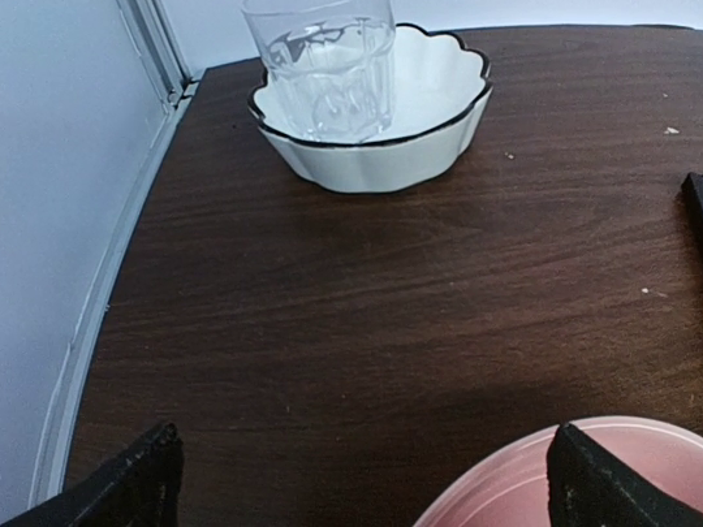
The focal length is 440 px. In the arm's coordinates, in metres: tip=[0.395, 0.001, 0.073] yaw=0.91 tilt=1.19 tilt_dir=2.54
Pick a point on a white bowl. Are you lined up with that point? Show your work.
White bowl: at (444, 87)
Spot straight below the gripper: (390, 493)
Gap right in the image ~ 0.044 m
Gap up in the image ~ 0.230 m
Image right, in the arm's axes = (cos(yaw), sin(yaw)) = (cos(0.91), sin(0.91)) = (0.614, 0.790)
Image up, in the arm's axes = (-sin(yaw), cos(yaw)) = (-0.790, 0.614)
Move = gap right * image right + gap up * image up = 0.044 * (0.614, 0.790) + 0.230 * (-0.790, 0.614) = (-0.155, 0.176) m
New position = tip + move = (0.395, 0.001) + (-0.155, 0.176) = (0.240, 0.177) m
Distance to move = sqrt((-0.155)**2 + 0.176**2) = 0.235 m
Lined up (within 0.02 m)? 0.235 >= 0.02, so no
